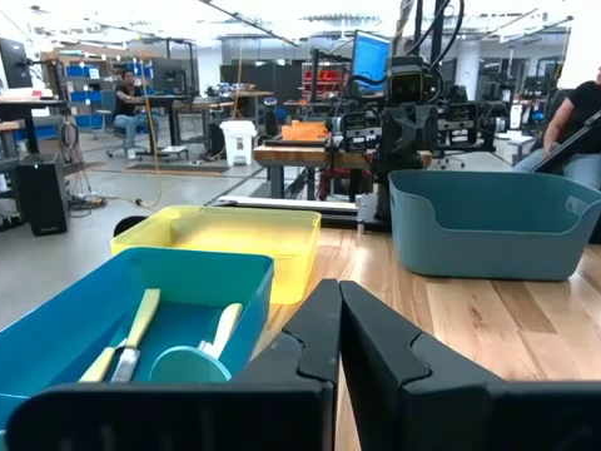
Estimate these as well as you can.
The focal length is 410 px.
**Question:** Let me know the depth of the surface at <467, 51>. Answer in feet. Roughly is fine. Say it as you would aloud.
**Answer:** Fifteen feet

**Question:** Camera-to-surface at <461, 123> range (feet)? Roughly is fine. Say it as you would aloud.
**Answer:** Two feet

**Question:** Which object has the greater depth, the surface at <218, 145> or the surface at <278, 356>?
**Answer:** The surface at <218, 145>

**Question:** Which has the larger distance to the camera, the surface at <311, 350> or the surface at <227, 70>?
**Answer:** The surface at <227, 70>

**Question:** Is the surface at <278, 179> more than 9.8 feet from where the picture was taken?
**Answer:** No

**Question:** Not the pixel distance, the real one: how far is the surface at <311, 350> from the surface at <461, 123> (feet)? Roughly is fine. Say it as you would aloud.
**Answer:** Two feet

